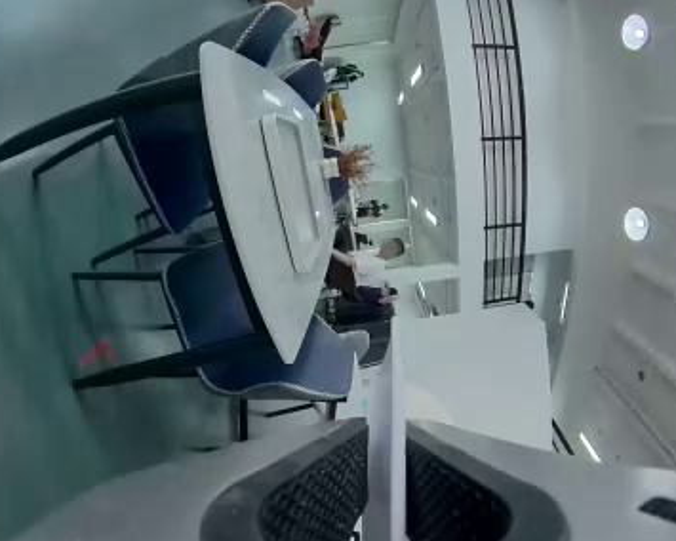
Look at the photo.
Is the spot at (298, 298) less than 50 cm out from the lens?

No.

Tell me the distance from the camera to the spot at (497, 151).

392 cm.

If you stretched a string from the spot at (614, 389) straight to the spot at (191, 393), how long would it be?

679 cm.

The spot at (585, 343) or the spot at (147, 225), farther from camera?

The spot at (585, 343).

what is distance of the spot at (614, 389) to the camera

386 cm.

